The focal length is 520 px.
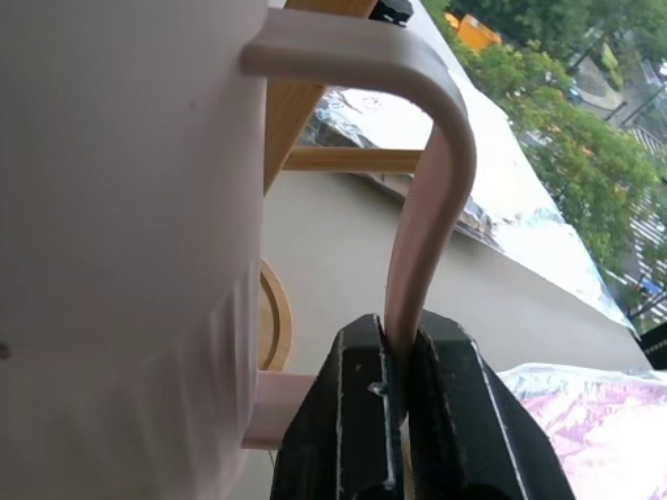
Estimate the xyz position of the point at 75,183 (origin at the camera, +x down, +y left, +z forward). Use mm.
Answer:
(-8, 31, 62)

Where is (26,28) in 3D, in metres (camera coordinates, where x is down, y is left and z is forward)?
(-0.022, 0.031, 0.053)

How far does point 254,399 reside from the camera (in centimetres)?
11.0

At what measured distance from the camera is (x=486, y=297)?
393 mm

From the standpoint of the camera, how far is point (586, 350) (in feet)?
1.34

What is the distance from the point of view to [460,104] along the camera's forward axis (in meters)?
0.06

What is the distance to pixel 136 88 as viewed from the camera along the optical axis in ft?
0.20

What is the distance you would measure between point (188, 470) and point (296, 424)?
1.68 inches

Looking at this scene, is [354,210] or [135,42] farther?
[354,210]

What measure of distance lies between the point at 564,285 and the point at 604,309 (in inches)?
2.65

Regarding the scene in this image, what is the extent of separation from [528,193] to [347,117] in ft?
0.64

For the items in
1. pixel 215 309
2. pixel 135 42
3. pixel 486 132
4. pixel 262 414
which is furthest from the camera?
pixel 486 132

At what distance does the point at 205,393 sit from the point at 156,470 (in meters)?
0.02

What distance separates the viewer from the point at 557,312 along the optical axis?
1.389 feet

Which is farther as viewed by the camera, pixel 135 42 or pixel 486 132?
pixel 486 132

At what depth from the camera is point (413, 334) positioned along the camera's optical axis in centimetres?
8.0

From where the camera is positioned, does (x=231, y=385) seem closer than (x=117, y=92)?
No

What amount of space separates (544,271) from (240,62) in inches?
15.66

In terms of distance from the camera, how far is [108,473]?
0.267 ft

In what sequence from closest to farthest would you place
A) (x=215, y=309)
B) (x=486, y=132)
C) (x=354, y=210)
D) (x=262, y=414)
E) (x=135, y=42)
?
(x=135, y=42) < (x=215, y=309) < (x=262, y=414) < (x=354, y=210) < (x=486, y=132)

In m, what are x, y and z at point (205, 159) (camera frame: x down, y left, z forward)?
(-0.012, 0.017, 0.069)

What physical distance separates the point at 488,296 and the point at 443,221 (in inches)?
13.57

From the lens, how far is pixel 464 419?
63mm
